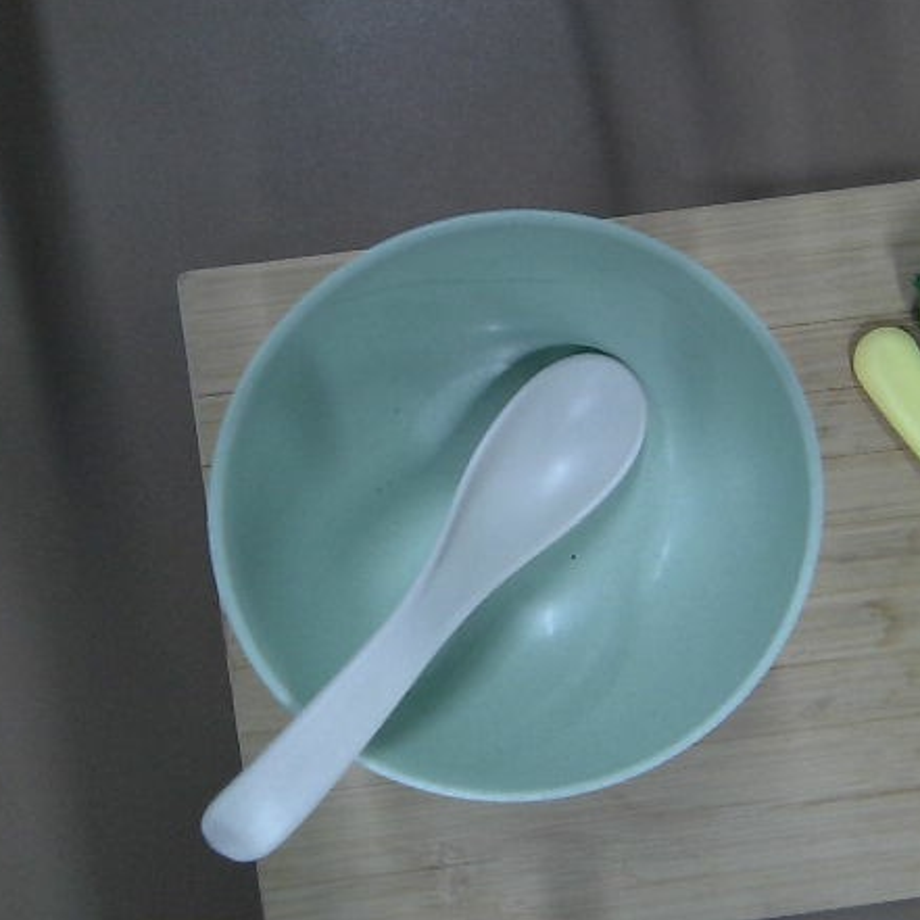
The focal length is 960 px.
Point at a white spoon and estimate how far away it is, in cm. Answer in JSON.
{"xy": [560, 447], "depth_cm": 24.9}
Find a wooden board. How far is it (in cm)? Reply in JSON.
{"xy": [810, 806], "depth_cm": 32.4}
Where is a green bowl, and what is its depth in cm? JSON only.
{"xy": [649, 620], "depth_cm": 25.6}
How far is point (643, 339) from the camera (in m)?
0.24
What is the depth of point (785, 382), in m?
0.21
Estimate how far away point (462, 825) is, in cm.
32.1
